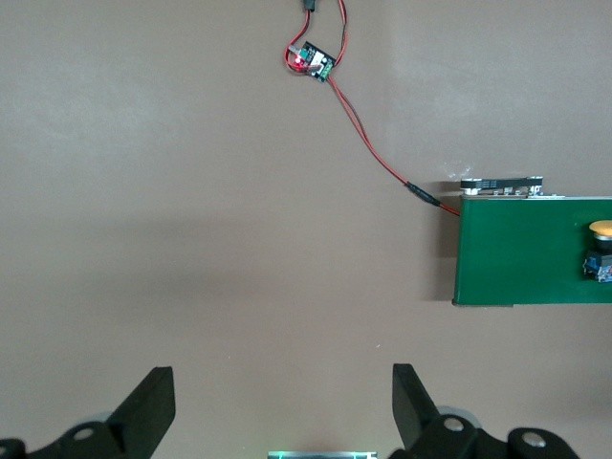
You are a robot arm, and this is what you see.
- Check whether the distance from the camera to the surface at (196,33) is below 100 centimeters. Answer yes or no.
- Yes.
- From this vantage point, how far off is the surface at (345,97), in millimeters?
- About 526 millimeters.
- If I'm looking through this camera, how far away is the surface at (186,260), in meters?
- About 0.585 meters.
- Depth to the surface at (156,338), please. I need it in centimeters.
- About 61.6 centimeters.
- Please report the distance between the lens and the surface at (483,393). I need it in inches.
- About 24.8 inches.
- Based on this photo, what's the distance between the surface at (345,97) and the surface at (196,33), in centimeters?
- About 22.5 centimeters.
